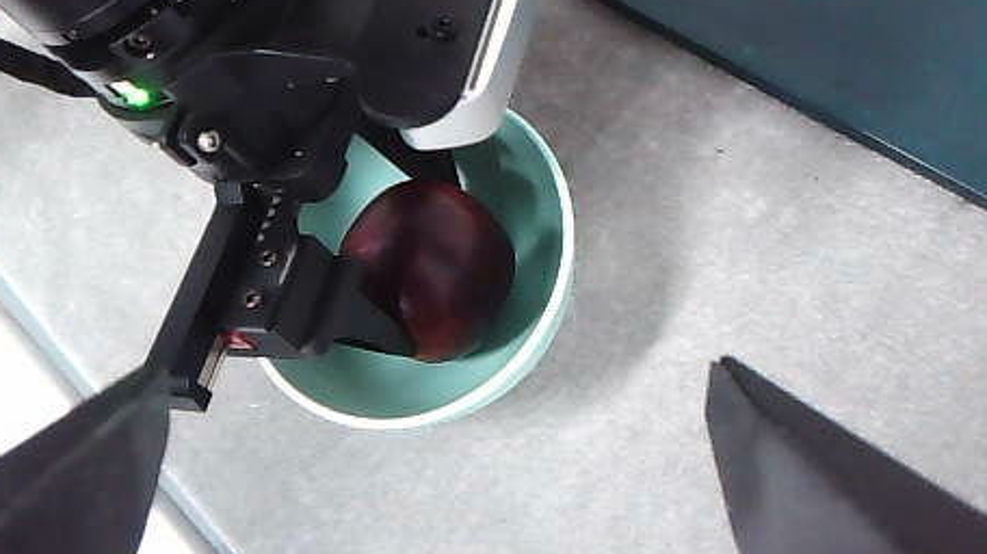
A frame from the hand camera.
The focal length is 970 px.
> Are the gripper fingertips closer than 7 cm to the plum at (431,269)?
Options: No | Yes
No
